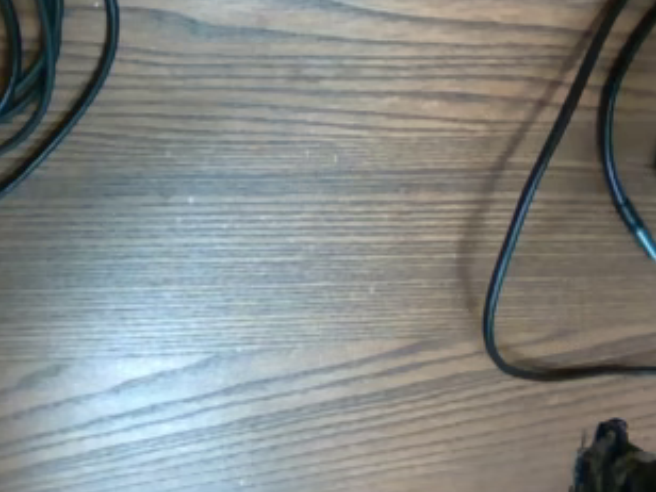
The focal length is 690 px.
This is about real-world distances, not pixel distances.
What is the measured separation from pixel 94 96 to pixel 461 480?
28.9 centimetres

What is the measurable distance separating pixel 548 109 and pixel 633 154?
0.173 feet

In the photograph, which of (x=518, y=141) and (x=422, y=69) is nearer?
(x=422, y=69)

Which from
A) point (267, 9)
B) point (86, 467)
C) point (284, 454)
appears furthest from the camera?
point (284, 454)

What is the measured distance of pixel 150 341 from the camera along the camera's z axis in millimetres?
317

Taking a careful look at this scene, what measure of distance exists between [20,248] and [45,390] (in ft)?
0.244

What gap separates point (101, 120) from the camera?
26.9cm

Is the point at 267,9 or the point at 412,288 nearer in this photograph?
the point at 267,9

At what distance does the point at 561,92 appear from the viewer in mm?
316

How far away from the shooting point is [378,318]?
1.125 ft

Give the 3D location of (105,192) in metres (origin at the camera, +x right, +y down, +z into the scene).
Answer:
(-0.094, -0.022, 0.282)

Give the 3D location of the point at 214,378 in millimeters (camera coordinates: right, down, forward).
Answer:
(-56, 64, 334)

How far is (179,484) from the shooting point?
357 mm

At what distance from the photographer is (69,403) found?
1.051 feet

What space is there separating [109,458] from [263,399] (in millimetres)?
82

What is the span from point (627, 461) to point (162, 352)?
257 millimetres

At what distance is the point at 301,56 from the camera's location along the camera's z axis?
0.279 meters

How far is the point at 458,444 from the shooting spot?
0.392 meters

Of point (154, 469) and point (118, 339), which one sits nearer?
point (118, 339)

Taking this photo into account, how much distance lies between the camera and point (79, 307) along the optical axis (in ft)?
0.987

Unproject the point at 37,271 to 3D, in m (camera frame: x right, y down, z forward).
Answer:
(-0.126, 0.011, 0.288)

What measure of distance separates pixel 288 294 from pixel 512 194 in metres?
0.114

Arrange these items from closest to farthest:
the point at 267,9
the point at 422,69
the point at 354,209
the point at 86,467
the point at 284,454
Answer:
the point at 267,9 → the point at 422,69 → the point at 354,209 → the point at 86,467 → the point at 284,454
